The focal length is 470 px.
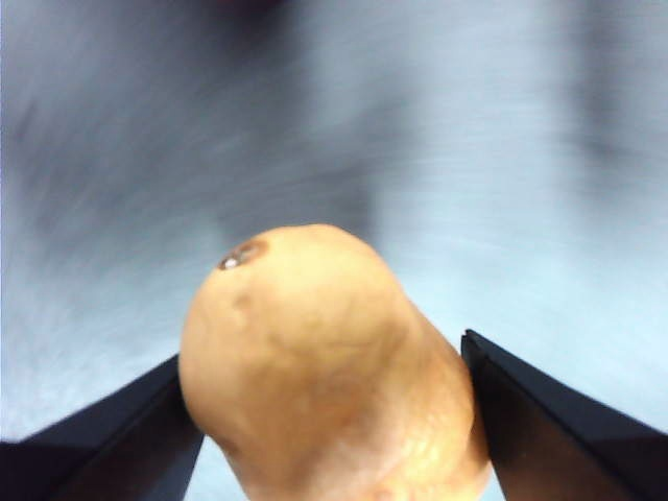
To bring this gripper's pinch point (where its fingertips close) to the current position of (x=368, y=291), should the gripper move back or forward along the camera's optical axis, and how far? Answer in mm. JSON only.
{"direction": "back", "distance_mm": 42}

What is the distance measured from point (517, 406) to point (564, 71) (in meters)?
0.204

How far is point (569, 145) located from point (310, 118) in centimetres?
14.4

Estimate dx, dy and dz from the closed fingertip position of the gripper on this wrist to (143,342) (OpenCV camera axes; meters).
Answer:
(-0.077, 0.009, 0.053)

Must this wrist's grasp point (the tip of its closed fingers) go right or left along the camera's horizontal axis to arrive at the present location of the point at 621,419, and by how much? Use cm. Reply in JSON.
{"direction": "right", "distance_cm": 5.0}

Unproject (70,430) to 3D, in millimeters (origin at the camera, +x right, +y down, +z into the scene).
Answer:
(-46, 31, 81)

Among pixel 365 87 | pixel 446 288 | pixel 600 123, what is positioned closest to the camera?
pixel 365 87

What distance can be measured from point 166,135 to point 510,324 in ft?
0.631

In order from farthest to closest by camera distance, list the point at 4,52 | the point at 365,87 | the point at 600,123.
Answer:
the point at 600,123, the point at 365,87, the point at 4,52

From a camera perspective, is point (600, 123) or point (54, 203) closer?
point (54, 203)

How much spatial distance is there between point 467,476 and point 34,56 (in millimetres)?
185

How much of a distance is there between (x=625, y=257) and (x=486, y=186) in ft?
0.361

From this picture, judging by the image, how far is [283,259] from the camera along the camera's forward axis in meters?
0.090

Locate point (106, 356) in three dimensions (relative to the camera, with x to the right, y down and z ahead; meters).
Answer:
(-0.089, 0.040, 0.181)

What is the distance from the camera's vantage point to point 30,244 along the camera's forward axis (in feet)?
0.552

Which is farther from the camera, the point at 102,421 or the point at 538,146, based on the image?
the point at 538,146

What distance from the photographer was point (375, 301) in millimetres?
91

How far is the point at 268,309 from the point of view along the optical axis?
0.084m

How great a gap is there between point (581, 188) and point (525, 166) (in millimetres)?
41

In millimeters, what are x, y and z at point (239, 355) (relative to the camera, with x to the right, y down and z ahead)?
(-18, 18, 83)

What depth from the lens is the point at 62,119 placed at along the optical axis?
0.168 metres

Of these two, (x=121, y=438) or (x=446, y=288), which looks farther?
(x=446, y=288)

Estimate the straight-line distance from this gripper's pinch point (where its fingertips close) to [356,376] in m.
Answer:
0.047

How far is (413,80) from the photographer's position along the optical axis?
215 mm

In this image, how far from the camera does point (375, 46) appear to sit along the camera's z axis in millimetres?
206

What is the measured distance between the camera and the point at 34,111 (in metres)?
0.164

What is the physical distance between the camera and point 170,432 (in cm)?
9.9
